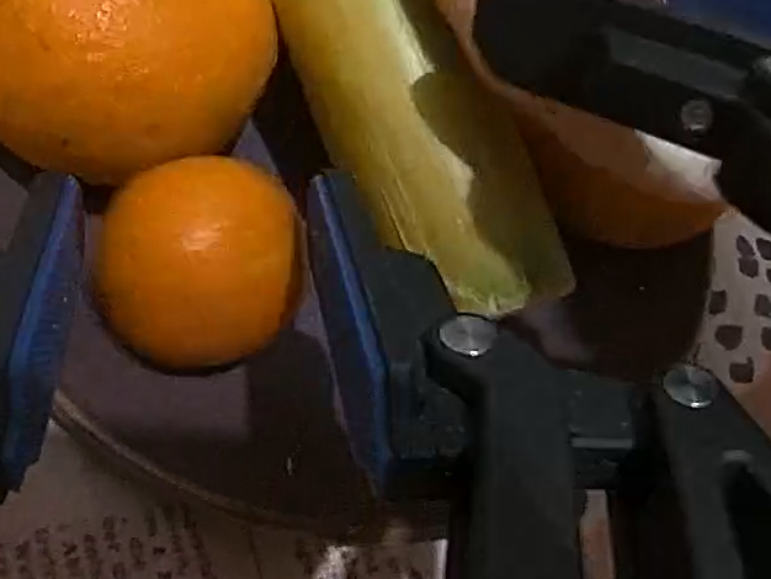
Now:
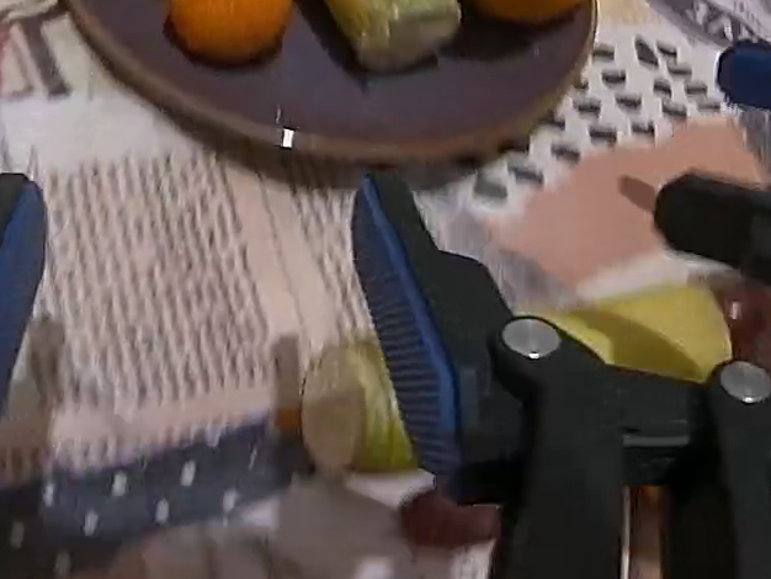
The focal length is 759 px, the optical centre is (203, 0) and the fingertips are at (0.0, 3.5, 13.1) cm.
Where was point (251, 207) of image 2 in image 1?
out of view
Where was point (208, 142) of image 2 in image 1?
[172, 498]
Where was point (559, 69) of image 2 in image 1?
[678, 336]
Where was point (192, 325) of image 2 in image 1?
out of view
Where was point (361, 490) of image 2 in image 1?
out of view
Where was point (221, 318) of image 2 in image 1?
out of view
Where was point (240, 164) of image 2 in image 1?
[221, 524]
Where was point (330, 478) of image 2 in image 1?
out of view
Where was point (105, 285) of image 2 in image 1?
out of view
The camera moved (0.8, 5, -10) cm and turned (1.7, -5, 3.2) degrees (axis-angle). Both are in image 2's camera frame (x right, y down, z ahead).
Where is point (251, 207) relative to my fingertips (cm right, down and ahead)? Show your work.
Same point in image 1: out of view, so can't triangulate
Depth ≈ 20.2 cm
Right of the camera ≈ 1.3 cm
Down from the camera ≈ 5.7 cm
From the fingertips = (right, down, depth) − fingertips = (1.3, 5.7, 20.2) − (0.0, 3.5, 13.1) = (1.3, 2.2, 7.1) cm
Between the fingers? no
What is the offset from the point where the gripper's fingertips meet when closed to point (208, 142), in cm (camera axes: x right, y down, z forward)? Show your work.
Same point in image 1: (172, 498)
Lens distortion: too large to triangulate
Depth ≈ 21.1 cm
Right of the camera = (x − centre x) × depth / focal length = (208 − 203) × 21.1 / 759 = 0.1 cm
Down from the camera = (y − centre y) × depth / focal length = (142 − 0) × 21.1 / 759 = 3.9 cm
From the fingertips = (right, down, depth) − fingertips = (0.1, 3.9, 21.1) − (0.0, 3.5, 13.1) = (0.1, 0.4, 8.0) cm
Between the fingers? no
